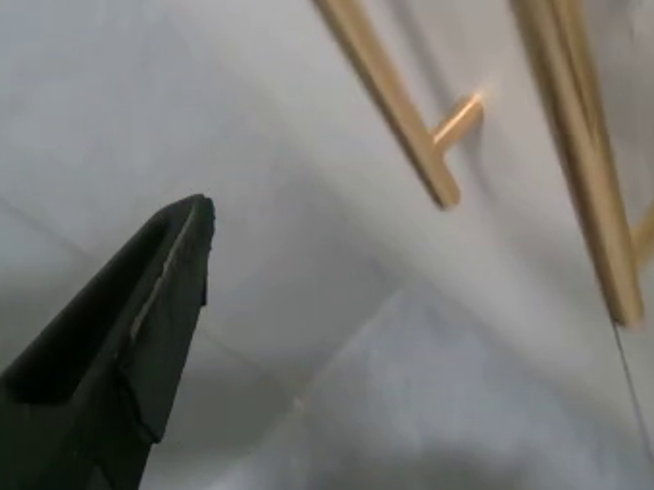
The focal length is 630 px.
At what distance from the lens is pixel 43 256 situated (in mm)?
605

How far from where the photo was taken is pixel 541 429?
71.9 cm

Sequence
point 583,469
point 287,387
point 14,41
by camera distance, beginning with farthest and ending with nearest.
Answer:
point 287,387 → point 583,469 → point 14,41

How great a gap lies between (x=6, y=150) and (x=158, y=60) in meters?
0.14

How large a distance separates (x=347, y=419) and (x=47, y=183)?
49.1 cm

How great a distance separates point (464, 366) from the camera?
2.643 feet

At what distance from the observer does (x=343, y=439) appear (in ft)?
2.79

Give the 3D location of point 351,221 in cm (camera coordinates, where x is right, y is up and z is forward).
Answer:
(3.1, 2.8, 76.9)

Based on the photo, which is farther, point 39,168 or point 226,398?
point 226,398

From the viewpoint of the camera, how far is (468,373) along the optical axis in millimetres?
800

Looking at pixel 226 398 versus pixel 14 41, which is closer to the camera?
pixel 14 41

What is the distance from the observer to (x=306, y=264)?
77.5 centimetres

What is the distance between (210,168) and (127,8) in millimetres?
168

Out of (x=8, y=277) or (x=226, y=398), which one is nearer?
(x=8, y=277)

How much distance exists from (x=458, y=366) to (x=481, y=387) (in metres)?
0.04

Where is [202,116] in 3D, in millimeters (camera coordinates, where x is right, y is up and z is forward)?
(-112, 119, 595)

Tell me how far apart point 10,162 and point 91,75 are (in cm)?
9.5

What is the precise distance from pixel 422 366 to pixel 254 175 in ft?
1.16

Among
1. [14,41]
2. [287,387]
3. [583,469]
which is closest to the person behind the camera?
[14,41]

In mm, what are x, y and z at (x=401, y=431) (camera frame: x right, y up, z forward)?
(97, -240, 810)

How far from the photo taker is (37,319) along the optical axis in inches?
25.06

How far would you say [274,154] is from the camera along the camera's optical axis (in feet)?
2.16

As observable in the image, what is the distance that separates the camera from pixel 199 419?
0.84 metres
